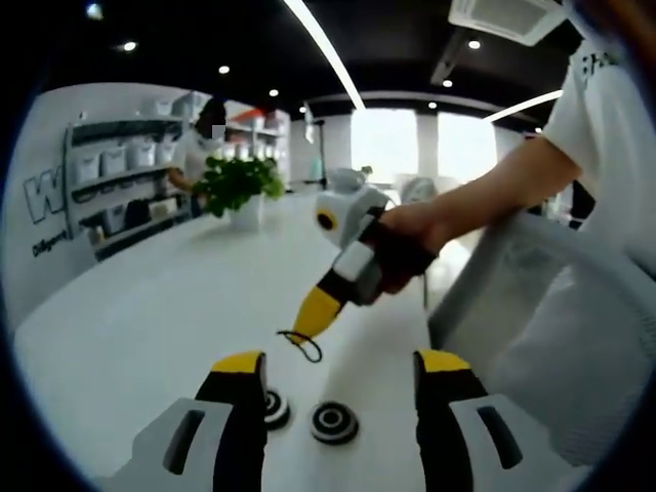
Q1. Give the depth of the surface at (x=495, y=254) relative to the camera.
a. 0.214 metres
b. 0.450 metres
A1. a.

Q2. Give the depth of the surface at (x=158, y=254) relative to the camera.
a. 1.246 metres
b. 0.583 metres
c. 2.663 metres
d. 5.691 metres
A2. b.

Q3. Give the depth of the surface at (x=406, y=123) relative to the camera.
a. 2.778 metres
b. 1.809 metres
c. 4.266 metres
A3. c.

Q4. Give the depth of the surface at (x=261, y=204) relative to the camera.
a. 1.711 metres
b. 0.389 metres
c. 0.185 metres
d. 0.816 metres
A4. d.

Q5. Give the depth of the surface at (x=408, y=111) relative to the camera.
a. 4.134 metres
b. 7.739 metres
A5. a.

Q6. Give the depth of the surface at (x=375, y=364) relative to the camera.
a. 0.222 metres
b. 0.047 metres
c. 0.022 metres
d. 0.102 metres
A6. a.

